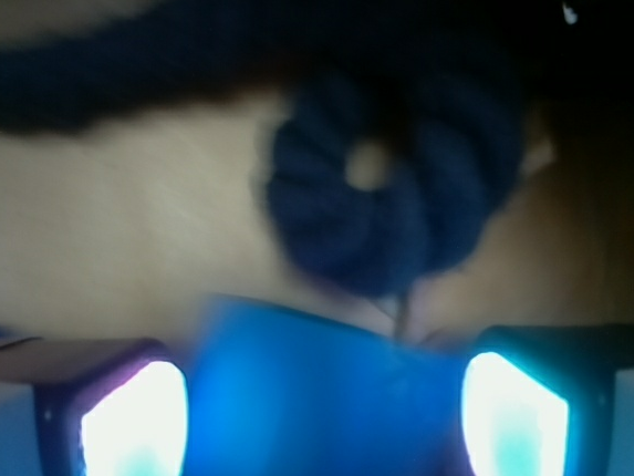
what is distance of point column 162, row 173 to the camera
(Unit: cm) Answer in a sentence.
The distance between the lens and point column 162, row 173 is 10.1 centimeters.
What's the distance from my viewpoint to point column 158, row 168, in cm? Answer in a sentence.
The z-distance from the camera to point column 158, row 168 is 10.1 centimeters.
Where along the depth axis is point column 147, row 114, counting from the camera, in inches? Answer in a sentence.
Measured from the camera, point column 147, row 114 is 3.9 inches away.
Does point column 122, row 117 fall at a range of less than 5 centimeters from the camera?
No.
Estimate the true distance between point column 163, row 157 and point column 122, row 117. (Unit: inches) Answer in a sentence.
Point column 163, row 157 and point column 122, row 117 are 0.6 inches apart.
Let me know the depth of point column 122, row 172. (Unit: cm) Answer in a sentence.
From the viewpoint of this photo, point column 122, row 172 is 10.0 centimeters away.
